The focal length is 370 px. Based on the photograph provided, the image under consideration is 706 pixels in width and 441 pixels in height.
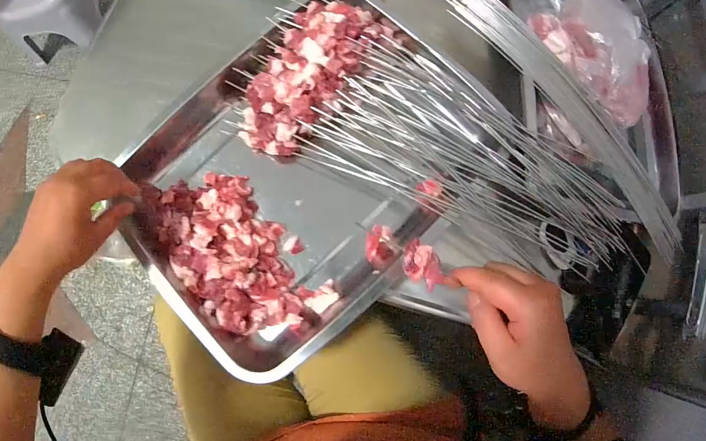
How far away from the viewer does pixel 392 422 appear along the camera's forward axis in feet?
1.15

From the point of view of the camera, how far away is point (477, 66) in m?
0.41

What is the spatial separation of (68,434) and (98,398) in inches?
6.81

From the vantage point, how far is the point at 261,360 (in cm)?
33.3

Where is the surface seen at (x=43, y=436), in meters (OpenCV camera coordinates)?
(-0.253, 0.200, 0.199)

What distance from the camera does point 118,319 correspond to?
814mm

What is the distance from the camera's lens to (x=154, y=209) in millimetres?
334

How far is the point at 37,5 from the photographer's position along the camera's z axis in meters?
0.66

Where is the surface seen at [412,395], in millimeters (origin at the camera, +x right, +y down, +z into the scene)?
(75, 197, 390)

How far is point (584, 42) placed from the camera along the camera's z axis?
0.31 metres

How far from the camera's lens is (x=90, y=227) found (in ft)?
0.74

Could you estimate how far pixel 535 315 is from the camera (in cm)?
20.6

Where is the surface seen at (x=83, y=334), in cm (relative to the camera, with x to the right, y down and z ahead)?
(-68.9, 31.8, 76.2)
